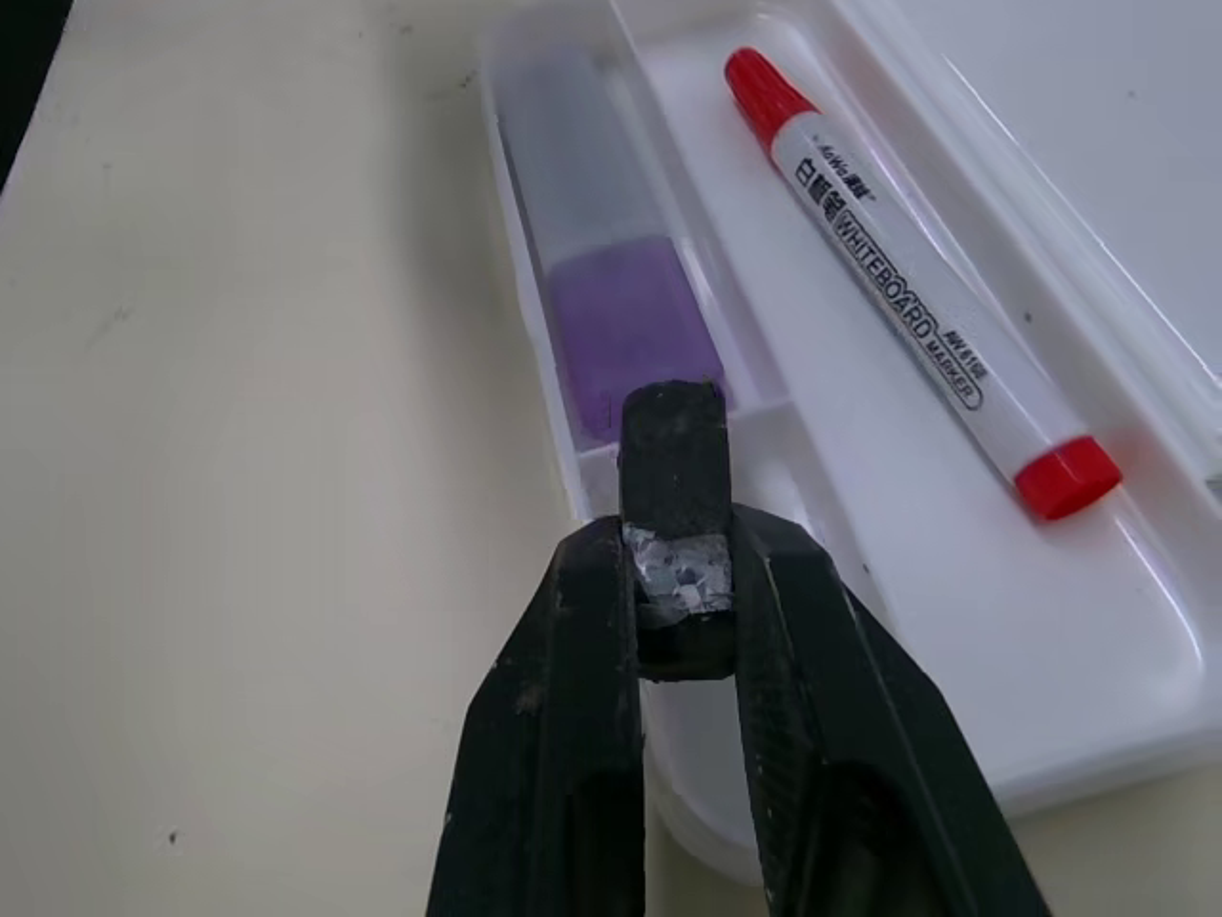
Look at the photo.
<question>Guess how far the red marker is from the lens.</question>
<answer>14.7 centimeters</answer>
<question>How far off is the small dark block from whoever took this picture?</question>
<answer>9.9 centimeters</answer>
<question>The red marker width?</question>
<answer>1.5 centimeters</answer>
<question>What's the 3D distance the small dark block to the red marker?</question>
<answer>7.6 centimeters</answer>
